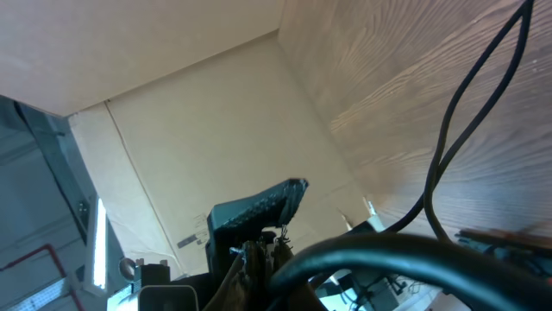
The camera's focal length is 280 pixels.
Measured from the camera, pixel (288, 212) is 0.216 meters away.
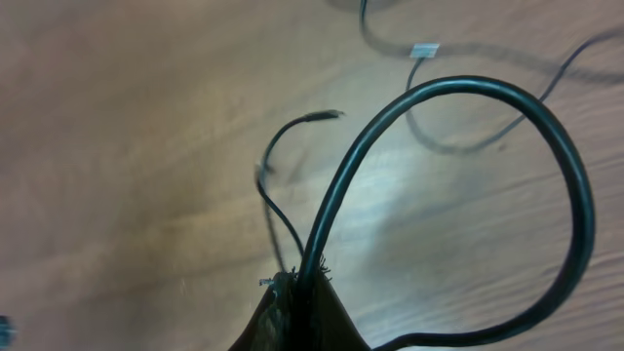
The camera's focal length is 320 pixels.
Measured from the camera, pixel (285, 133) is 0.409 meters away.
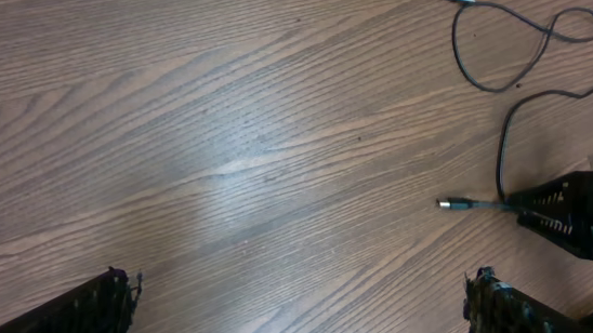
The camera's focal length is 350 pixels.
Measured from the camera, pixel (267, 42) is 0.396 meters away.
